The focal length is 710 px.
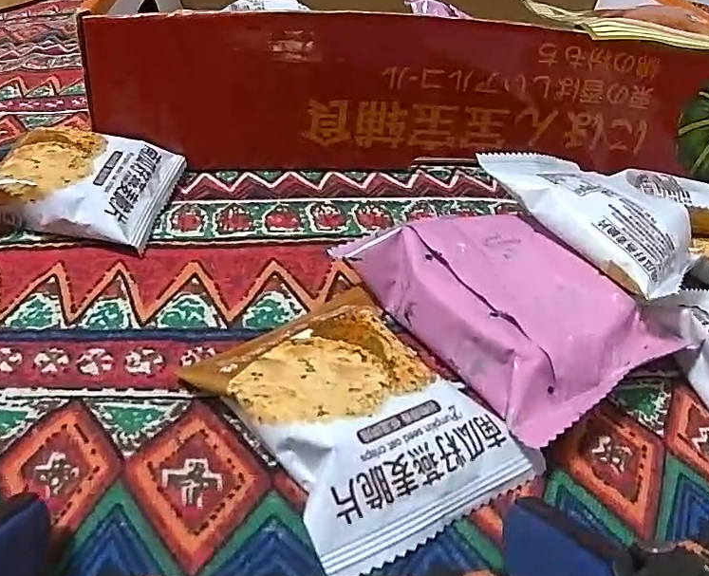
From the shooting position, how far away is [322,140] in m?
0.29

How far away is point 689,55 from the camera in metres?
0.27

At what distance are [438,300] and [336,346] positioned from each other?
0.03m

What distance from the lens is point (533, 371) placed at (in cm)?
17.4

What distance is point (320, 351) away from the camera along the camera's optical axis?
0.587 feet

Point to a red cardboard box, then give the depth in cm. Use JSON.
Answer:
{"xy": [385, 99], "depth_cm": 27.6}

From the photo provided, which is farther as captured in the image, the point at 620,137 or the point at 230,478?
the point at 620,137

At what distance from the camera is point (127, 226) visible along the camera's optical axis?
0.776ft

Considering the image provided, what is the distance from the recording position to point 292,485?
0.535ft

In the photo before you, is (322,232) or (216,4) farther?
(216,4)

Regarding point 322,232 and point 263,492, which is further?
point 322,232

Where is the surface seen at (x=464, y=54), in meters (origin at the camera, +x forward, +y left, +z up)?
(0.267, -0.044, 0.091)

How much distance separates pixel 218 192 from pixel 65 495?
0.502 ft

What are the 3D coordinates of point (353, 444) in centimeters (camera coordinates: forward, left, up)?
(15.2, 0.0, -3.4)

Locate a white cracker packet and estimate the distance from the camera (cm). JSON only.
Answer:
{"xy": [366, 421], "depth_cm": 15.7}

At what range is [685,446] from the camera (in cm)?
18.1

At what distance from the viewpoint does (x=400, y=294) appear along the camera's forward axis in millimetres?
208

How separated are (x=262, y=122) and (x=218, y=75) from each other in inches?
1.06

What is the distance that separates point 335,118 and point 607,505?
0.597 ft
